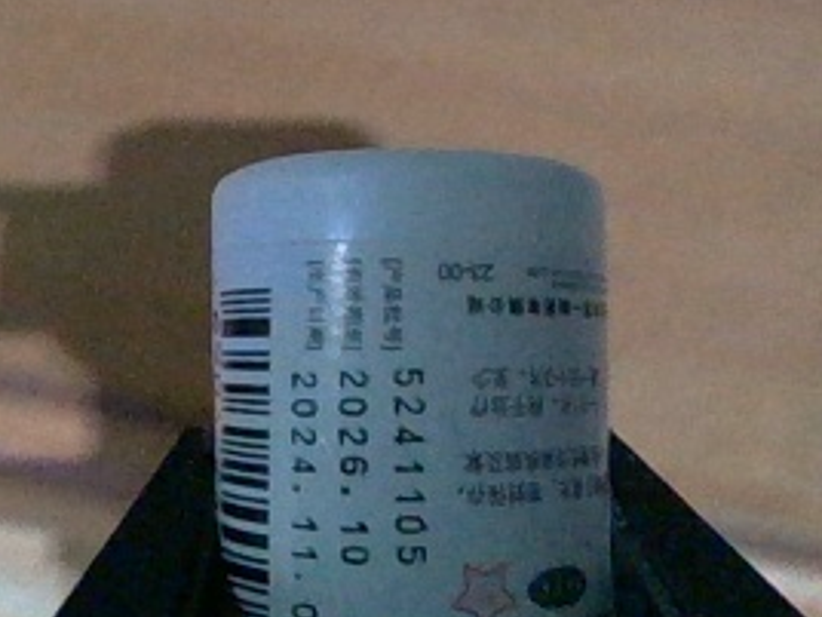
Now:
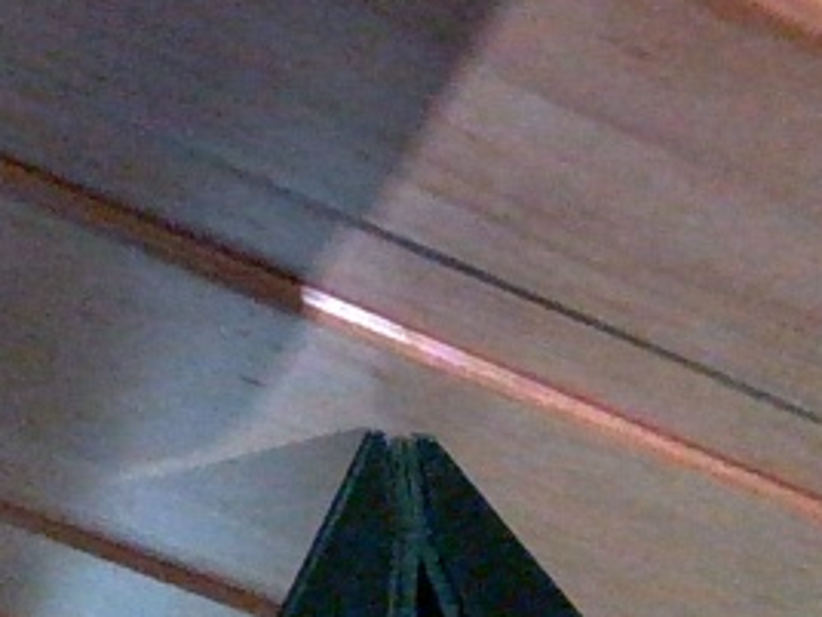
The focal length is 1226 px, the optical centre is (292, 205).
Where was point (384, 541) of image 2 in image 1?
on the gripper
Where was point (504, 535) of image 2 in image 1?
on the gripper
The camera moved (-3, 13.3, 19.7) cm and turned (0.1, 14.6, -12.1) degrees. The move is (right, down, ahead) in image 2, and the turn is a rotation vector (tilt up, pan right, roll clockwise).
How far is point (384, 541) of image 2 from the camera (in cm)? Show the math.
In image 1: it moves with the camera, so can't triangulate
Estimated depth ≈ 8.0 cm
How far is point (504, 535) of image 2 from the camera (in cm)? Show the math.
In image 1: it moves with the camera, so can't triangulate
Estimated depth ≈ 8.0 cm
